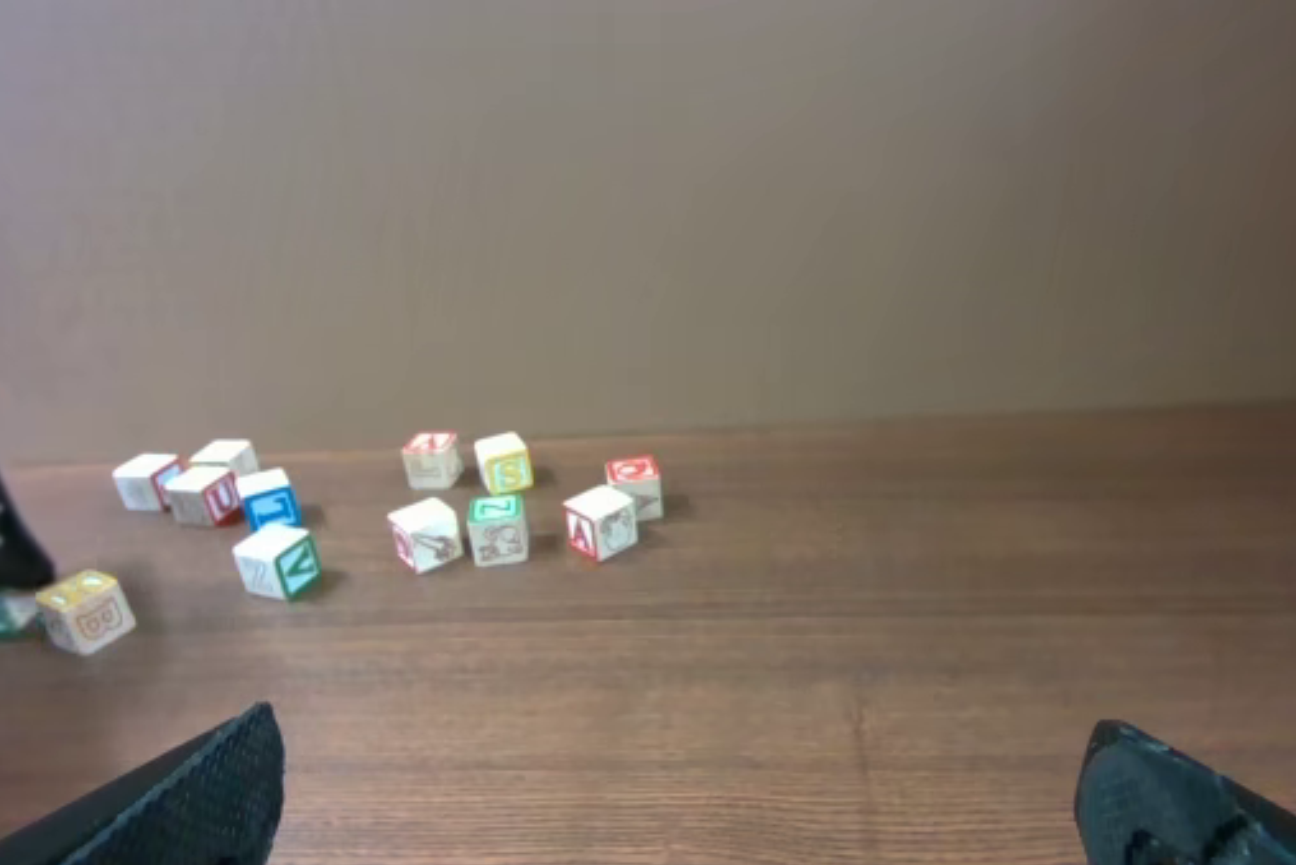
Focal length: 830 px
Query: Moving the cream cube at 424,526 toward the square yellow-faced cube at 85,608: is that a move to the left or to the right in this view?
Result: left
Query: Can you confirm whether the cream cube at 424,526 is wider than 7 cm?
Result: no
